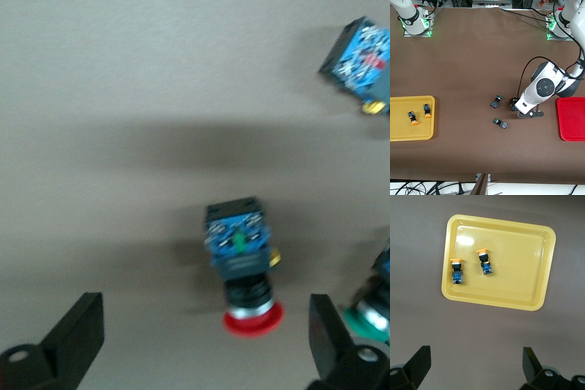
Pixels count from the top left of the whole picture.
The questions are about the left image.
Given the gripper's current pointing direction, how far ahead of the fingertips is the button seen at <243, 266>?
=> 52 mm.
Determine whether the button seen at <243, 266> is positioned to the right of the gripper in the frame. (yes/no)
=> Yes.
